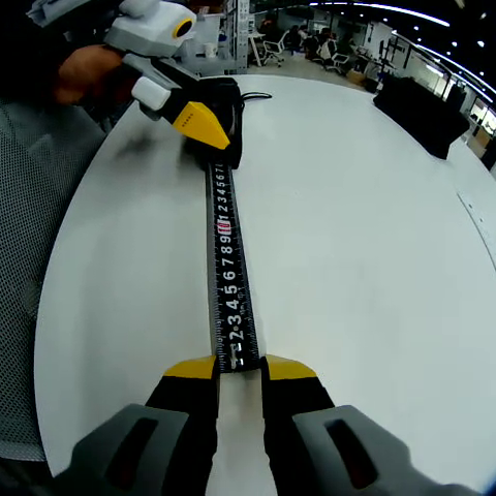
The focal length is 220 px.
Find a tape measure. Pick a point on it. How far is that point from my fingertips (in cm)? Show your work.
Where the fingertips would meet: at (240, 353), depth ~ 12.5 cm
Tape measure: at (238, 353), depth ~ 11.4 cm
Ahead = object depth - fingertip depth = 11.4 - 12.5 = -1.1 cm
Right of the fingertips ~ -0.1 cm
Down from the fingertips ~ -0.6 cm
Straight-line distance = sqrt(ahead**2 + right**2 + down**2) = sqrt((-1.1)**2 + (-0.1)**2 + (-0.6)**2) = 1.3 cm
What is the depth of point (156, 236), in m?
0.173
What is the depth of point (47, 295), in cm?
14.4
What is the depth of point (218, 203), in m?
0.172
